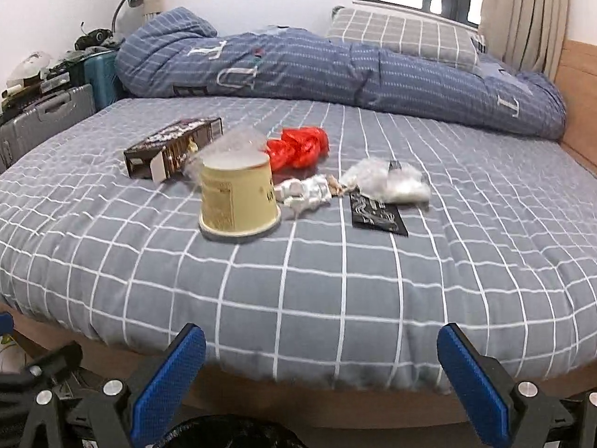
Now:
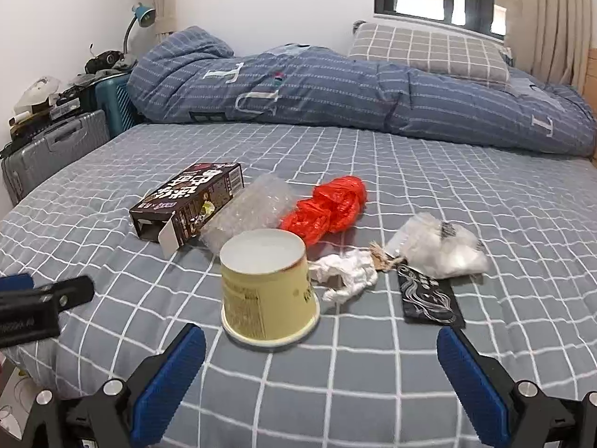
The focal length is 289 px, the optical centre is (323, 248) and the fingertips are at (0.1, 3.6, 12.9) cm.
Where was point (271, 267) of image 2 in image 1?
[241, 165]
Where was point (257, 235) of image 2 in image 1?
[231, 154]
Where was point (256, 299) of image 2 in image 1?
[229, 192]
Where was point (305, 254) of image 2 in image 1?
[269, 165]
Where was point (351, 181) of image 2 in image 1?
[314, 129]
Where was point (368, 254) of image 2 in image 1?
[324, 178]
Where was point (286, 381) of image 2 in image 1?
[249, 262]
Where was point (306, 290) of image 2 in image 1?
[269, 192]
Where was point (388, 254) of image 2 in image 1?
[342, 184]
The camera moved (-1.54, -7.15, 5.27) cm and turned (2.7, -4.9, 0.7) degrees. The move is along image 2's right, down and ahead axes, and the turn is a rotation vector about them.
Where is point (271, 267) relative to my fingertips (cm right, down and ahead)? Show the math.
In image 1: (241, 165)
Lens distortion: too large to triangulate
Depth ≈ 19.0 cm
Right of the camera = (x - centre x) × depth / focal length = (271 - 323) × 19.0 / 289 = -3.4 cm
Down from the camera = (y - centre y) × depth / focal length = (267 - 248) × 19.0 / 289 = 1.2 cm
Offset = (right, down, depth) - fingertips = (-3.4, 1.2, 19.0) - (0.1, 3.6, 12.9) = (-3.5, -2.4, 6.1) cm
If I closed now, would that point be between the fingertips? no
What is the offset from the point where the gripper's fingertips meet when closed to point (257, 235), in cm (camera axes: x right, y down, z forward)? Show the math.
In image 1: (231, 154)
Lens distortion: too large to triangulate
Depth ≈ 22.8 cm
Right of the camera ≈ -5.4 cm
Down from the camera ≈ -1.1 cm
Offset = (right, down, depth) - fingertips = (-5.4, -1.1, 22.8) - (0.1, 3.6, 12.9) = (-5.5, -4.7, 9.9) cm
If I closed now, would that point be between the fingertips? no
